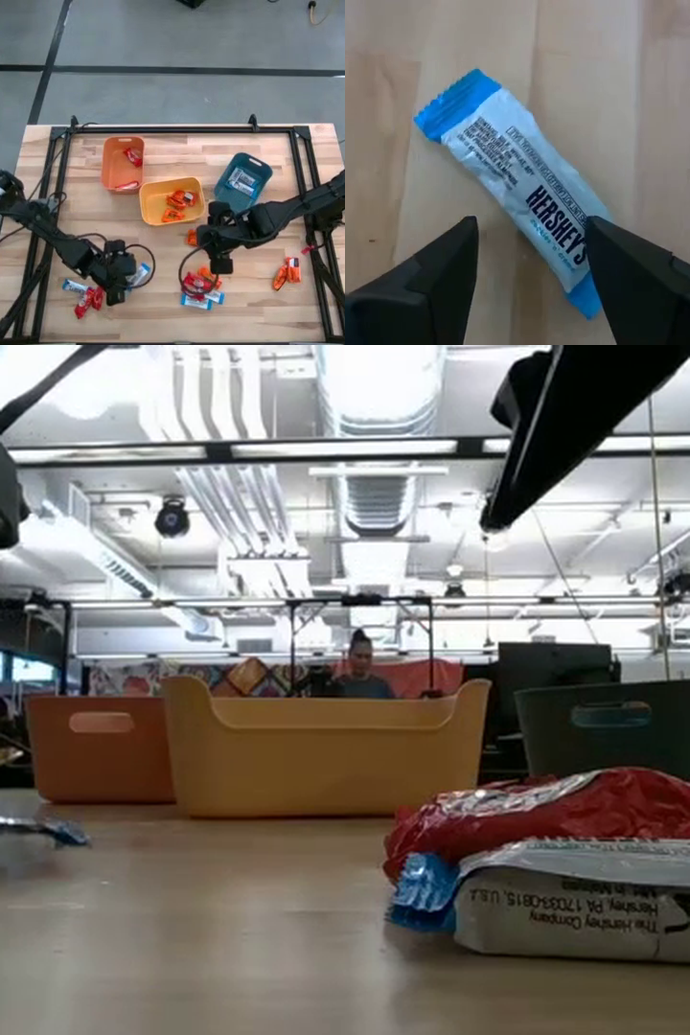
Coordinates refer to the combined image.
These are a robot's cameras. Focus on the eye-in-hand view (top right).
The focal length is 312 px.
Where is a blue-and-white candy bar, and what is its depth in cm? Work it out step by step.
Pixel: (516, 187)
Endpoints: (507, 213), (567, 161)
Size in the image = sqrt((567 - 507)^2 + (213 - 161)^2) = 79 px
Actual size ≈ 2.8 cm
Depth = focal length * actual size / size in the image = 312 * 2.8 / 79 = 11.1 cm
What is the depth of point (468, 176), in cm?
11.8
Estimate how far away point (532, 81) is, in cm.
12.6
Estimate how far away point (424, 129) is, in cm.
10.9
